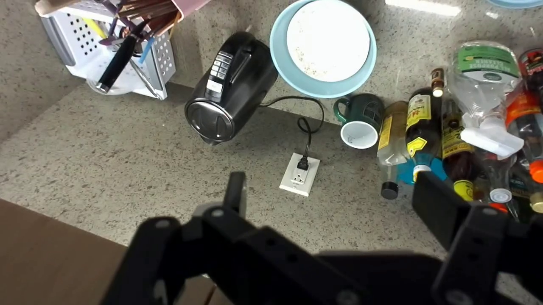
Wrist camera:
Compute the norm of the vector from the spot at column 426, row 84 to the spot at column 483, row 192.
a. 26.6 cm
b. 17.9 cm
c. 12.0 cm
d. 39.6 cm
a
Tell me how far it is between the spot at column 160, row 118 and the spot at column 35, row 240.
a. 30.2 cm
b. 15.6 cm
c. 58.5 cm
c
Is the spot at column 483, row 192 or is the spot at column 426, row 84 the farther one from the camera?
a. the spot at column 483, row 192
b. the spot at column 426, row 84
b
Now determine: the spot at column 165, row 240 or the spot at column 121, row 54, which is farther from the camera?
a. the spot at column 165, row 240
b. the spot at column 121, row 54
b
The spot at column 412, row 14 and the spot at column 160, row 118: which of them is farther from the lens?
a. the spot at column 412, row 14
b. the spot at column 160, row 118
b
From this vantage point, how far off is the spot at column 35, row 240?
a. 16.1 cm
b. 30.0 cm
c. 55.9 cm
b
